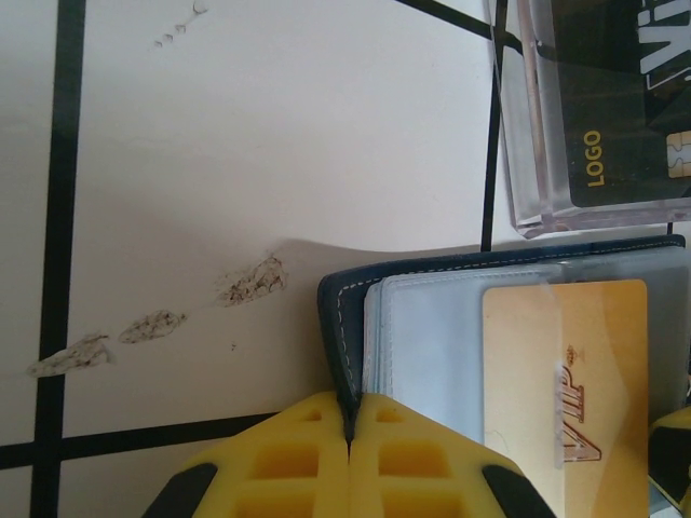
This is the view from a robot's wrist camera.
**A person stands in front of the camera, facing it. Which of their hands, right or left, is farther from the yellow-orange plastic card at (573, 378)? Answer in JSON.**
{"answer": "right"}

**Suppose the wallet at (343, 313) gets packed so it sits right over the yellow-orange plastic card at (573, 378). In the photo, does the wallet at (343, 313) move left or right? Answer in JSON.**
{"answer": "right"}

